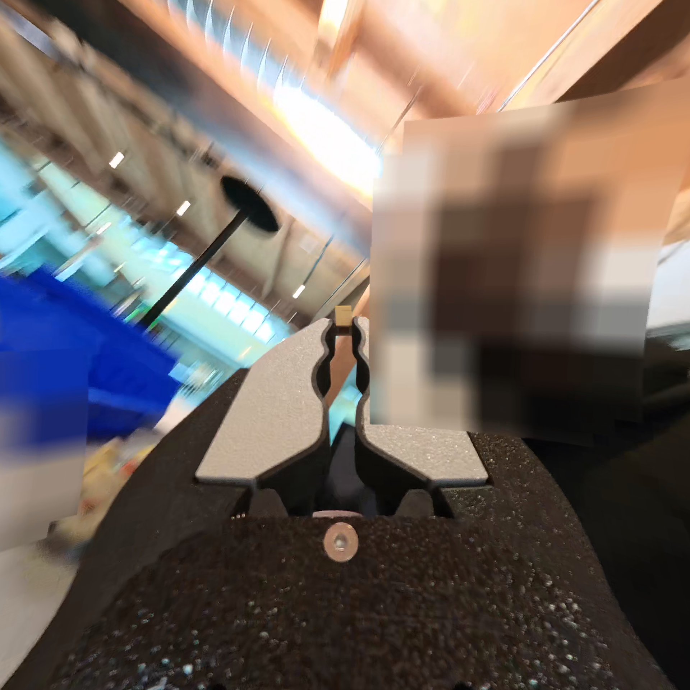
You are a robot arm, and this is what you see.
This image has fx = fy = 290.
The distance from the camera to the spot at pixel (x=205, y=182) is 4.149 metres.
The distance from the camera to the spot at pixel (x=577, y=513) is 0.228 metres.
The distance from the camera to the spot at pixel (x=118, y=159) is 4.925 metres.
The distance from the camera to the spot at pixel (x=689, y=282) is 1.797 metres.
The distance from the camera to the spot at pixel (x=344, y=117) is 1.820 metres.
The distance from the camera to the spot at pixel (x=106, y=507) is 0.205 metres.
